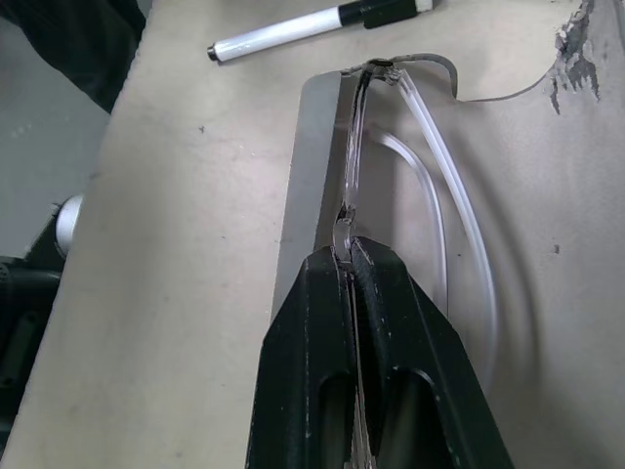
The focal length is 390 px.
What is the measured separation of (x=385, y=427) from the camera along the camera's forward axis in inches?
2.48

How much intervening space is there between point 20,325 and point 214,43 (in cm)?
26.1

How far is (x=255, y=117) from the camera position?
7.14 inches

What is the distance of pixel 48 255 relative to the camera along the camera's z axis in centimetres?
34.6

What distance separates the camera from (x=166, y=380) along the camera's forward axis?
15.1 cm

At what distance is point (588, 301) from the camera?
0.094 meters

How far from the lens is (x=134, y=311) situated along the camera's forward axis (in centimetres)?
16.9

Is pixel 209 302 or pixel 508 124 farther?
pixel 209 302

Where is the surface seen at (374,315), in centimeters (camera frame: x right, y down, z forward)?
(1.3, 1.4, 6.7)

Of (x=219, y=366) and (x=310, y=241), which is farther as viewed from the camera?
(x=219, y=366)

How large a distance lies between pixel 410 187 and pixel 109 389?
0.145 meters

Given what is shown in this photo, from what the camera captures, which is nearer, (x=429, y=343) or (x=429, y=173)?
(x=429, y=343)

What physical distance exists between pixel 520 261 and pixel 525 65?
2.94 inches

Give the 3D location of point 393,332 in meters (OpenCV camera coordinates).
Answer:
(0.015, 0.017, 0.063)

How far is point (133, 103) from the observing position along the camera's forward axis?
0.716ft

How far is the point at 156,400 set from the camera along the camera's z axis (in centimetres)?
14.9

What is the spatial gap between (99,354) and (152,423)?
0.043 m

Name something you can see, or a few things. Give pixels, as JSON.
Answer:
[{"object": "clear-framed glasses", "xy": [354, 147]}]
